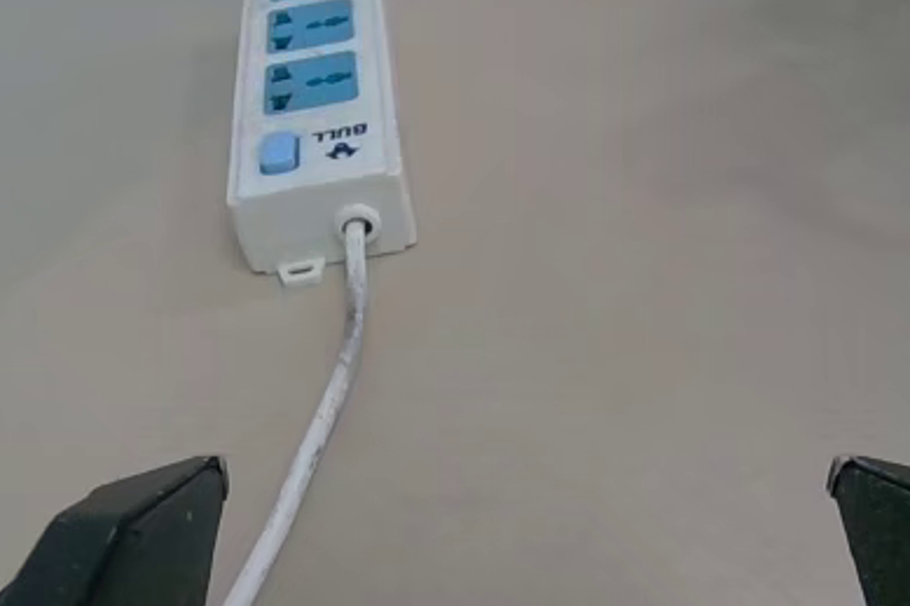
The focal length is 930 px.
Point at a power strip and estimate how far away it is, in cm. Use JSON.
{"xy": [314, 148], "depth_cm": 28.6}
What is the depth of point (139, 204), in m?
0.334
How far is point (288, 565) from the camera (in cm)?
23.4
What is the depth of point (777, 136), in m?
0.302
